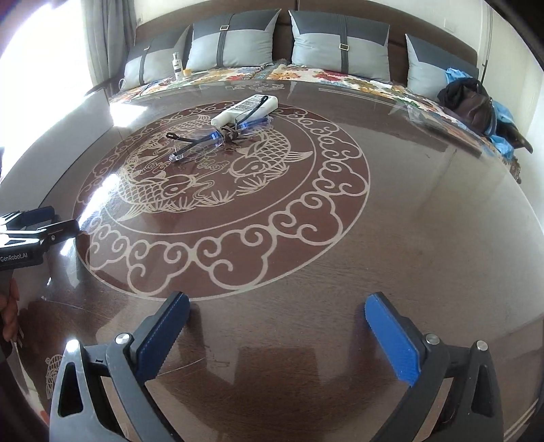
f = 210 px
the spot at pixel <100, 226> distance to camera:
149 millimeters
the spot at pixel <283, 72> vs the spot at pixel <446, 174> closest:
the spot at pixel <446, 174>
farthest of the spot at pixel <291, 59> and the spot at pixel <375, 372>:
the spot at pixel <291, 59>
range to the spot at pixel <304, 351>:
99 millimeters
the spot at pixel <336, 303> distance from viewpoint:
114 millimeters
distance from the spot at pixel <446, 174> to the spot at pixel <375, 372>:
252 millimeters
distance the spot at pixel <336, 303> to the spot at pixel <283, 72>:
1015 millimeters
